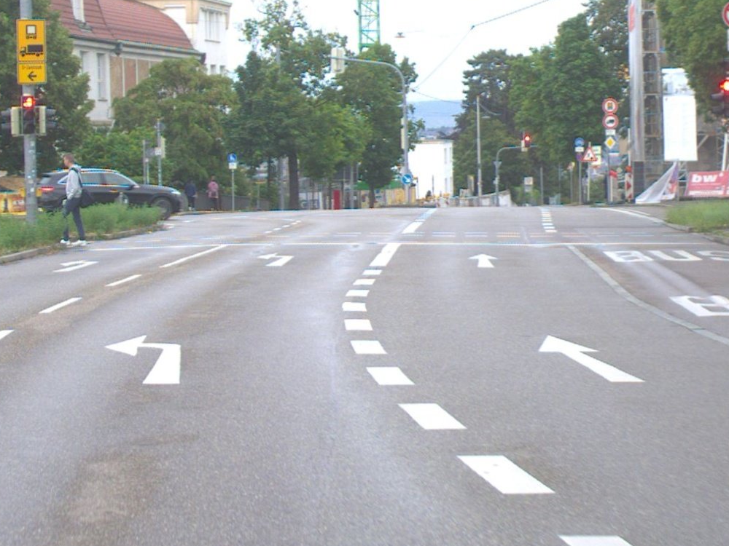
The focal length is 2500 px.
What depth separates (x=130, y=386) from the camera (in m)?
17.3

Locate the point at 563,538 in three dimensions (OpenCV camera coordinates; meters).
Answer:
(0.82, 1.08, 10.30)

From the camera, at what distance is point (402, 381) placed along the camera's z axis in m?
17.6

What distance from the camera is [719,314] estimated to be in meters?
26.2

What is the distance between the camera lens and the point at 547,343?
21811 mm

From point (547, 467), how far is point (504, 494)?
135cm

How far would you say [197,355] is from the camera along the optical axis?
20070 mm

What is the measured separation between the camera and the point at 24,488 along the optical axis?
39.2ft

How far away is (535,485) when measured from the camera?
12.0m

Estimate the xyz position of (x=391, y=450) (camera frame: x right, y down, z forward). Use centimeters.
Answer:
(15, 96, 1363)

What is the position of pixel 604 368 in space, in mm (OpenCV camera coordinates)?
(1805, 709, 18788)

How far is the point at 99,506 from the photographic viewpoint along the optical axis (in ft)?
36.8

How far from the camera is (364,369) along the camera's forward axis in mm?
18843

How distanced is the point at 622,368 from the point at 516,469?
6.43 m
